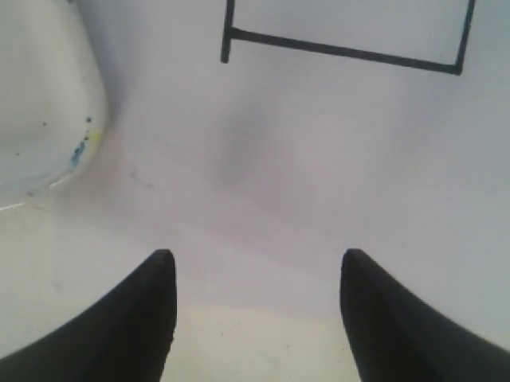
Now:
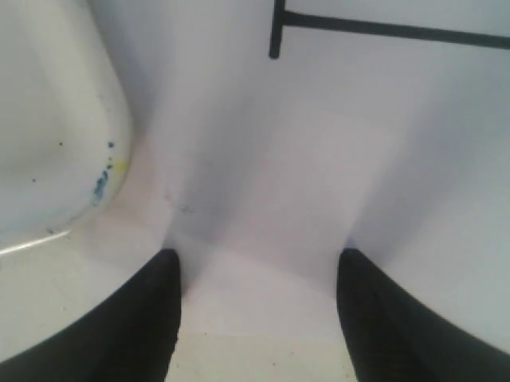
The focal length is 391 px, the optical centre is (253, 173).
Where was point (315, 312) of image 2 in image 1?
[257, 282]
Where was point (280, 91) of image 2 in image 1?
[229, 88]
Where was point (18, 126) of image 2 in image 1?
[10, 106]
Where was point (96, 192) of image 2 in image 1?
[73, 159]
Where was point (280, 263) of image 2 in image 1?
[227, 235]
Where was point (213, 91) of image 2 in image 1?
[176, 86]
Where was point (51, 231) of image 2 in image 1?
[30, 194]
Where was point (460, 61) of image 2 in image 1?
[364, 73]
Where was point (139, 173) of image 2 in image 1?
[110, 152]
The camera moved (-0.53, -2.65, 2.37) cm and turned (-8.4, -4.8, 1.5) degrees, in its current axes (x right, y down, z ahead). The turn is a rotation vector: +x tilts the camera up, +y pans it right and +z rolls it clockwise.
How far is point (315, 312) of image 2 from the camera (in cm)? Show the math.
In image 1: (257, 282)
Lens distortion: small
Without the rotation = (257, 282) rotated by (8.4, 4.8, -1.5) degrees = (291, 222)
Parallax in y = 222 − 312 = -90 px
Pixels from centre = 222 − 173 = 49 px
Depth = (focal length × move down − pixels from centre × move ahead) ÷ parallax = (391 × (-2.65) − 49 × 2.37) ÷ (-90) = (-1036.15 − 116.13) ÷ (-90) = -1152.28 ÷ (-90) = 12.8 cm
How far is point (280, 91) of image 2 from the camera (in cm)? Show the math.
In image 1: (229, 88)
Lens distortion: small
Without the rotation = (229, 88) rotated by (8.4, 4.8, -1.5) degrees = (258, 26)
Parallax in y = 26 − 91 = -65 px
Pixels from centre = 26 − 173 = -147 px
Depth = (focal length × move down − pixels from centre × move ahead) ÷ parallax = (391 × (-2.65) − (-147) × 2.37) ÷ (-65) = (-1036.15 − (-348.39)) ÷ (-65) = -687.76 ÷ (-65) = 10.6 cm
